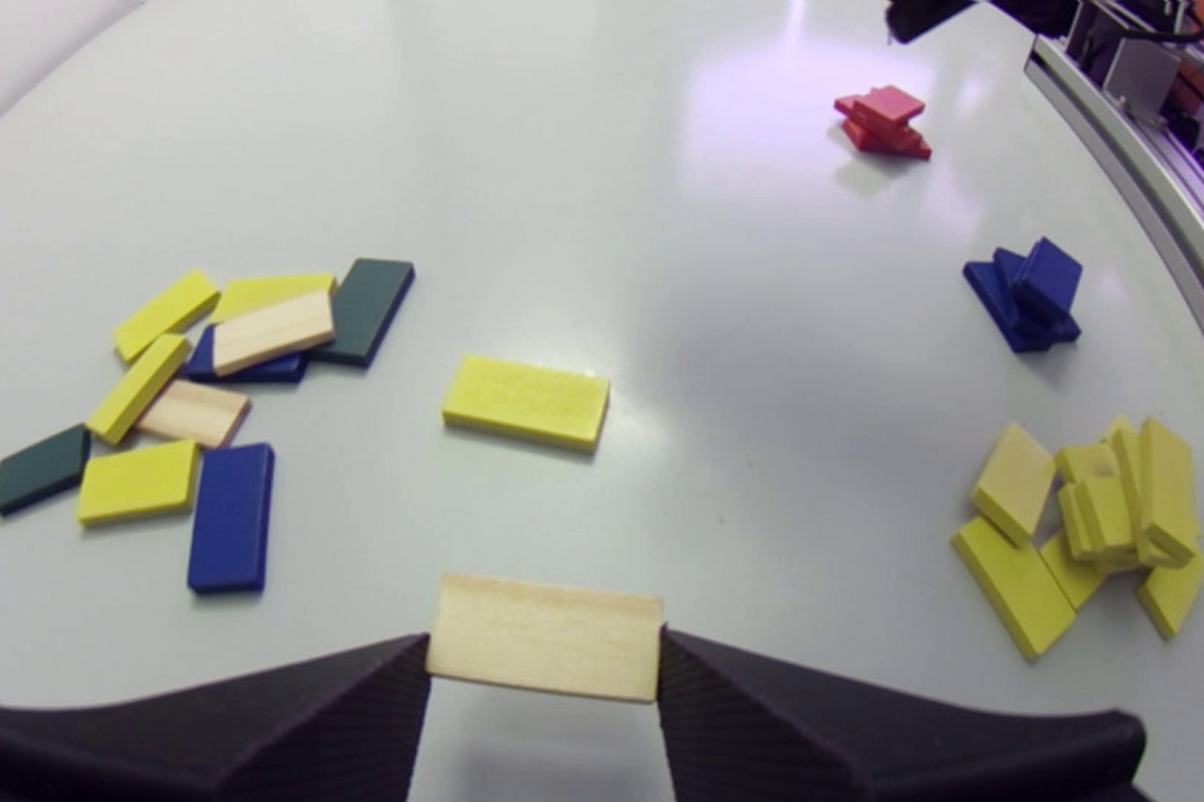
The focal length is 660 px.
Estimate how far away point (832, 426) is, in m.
0.17
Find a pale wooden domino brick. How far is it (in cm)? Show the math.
Pixel: (544, 637)
Opposite edges: (540, 690), (552, 586)
Size in the image = √((552 − 540)² + (690 − 586)²) = 105 px
Actual size ≈ 2.4 cm
Depth = focal length × actual size / size in the image = 660 × 2.4 / 105 = 15.1 cm
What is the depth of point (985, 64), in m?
0.33
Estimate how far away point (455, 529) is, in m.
0.16
